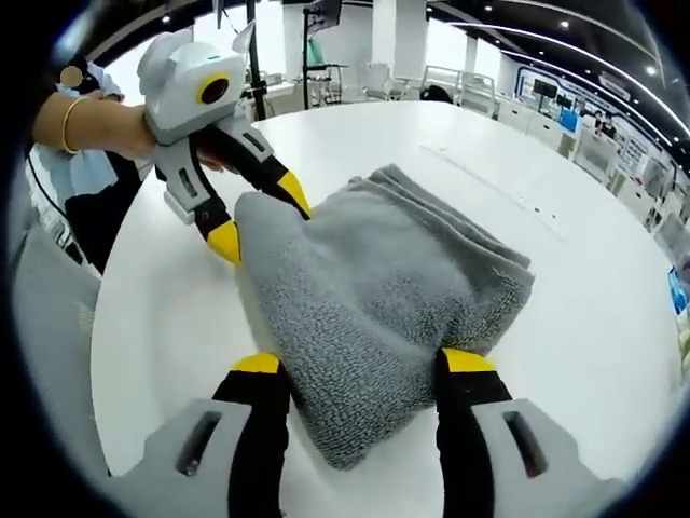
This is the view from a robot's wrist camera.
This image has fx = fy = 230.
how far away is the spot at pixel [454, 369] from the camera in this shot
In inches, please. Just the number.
3.3
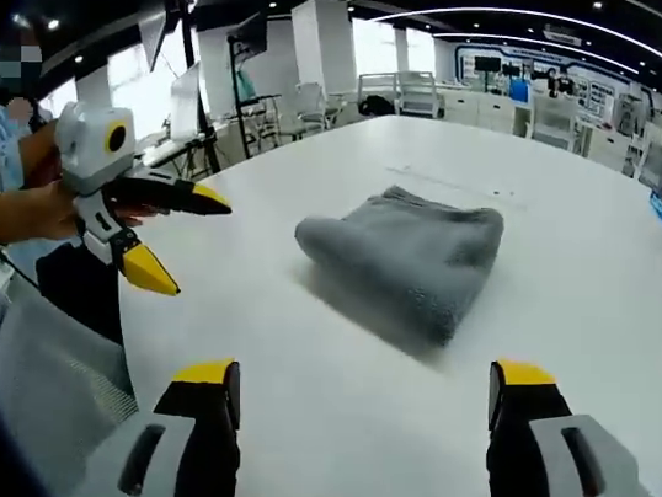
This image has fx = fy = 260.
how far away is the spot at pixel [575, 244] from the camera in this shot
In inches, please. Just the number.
10.1
